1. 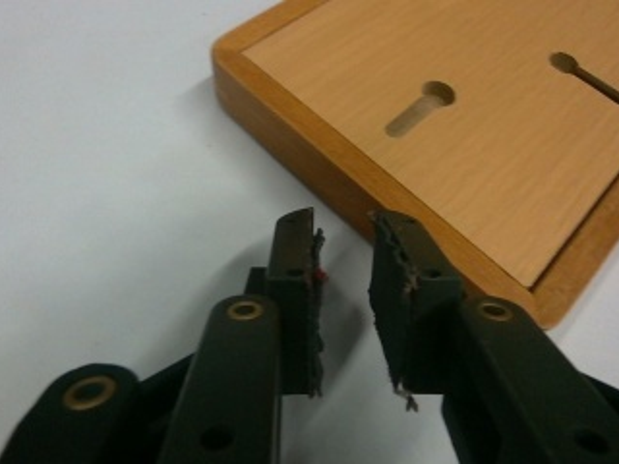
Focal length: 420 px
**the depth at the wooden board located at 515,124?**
12 cm

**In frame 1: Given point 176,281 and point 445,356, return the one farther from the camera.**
Point 176,281

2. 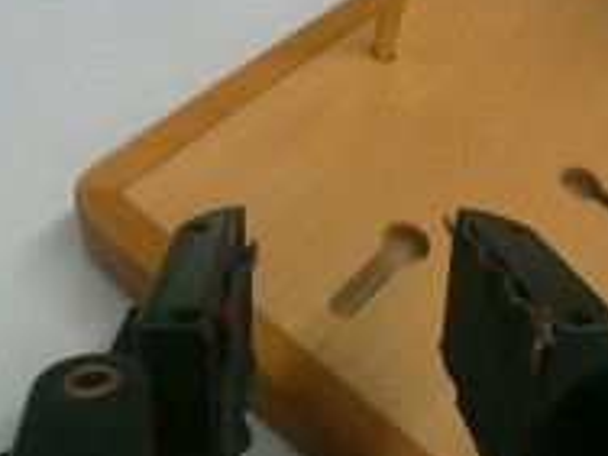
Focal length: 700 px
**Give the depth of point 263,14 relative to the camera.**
22 cm

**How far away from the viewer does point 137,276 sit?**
14 cm

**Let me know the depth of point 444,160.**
16 cm

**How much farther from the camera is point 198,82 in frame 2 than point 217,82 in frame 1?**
6 cm

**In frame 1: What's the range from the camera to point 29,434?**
5 cm

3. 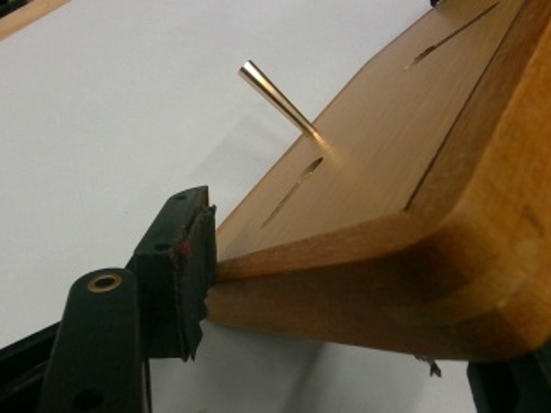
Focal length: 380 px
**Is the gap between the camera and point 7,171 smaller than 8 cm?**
No

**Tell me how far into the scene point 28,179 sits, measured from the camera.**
19 cm

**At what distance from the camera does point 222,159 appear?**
20 cm

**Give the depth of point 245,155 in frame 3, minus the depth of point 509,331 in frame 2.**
11 cm

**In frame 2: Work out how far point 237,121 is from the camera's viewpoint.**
16 cm

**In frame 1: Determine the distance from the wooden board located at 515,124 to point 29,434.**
13 cm

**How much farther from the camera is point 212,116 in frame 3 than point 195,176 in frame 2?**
7 cm

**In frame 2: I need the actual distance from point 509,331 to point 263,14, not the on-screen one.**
16 cm

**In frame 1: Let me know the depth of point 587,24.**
15 cm

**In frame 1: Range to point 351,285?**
12 cm

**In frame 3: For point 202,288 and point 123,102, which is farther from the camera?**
Point 123,102

